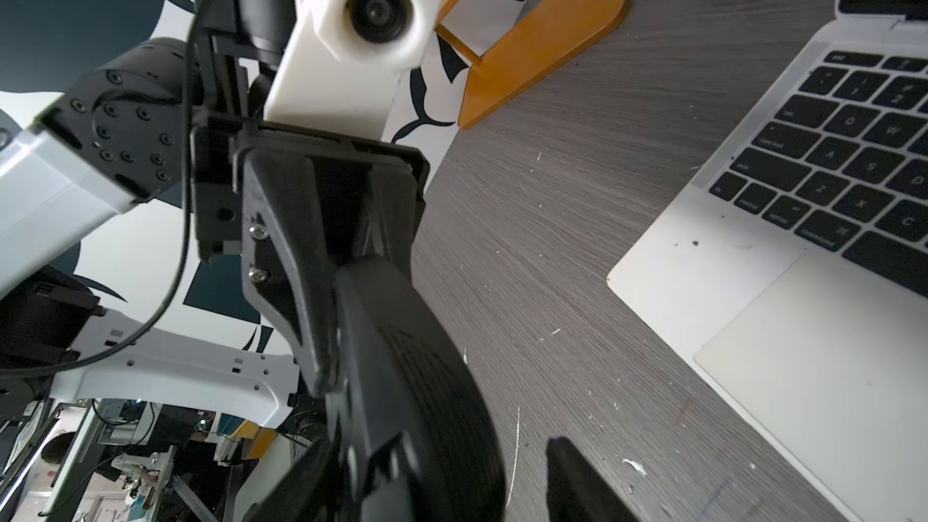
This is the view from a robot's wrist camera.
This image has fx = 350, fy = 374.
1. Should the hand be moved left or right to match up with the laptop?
right
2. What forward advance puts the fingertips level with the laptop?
about 11.5 cm
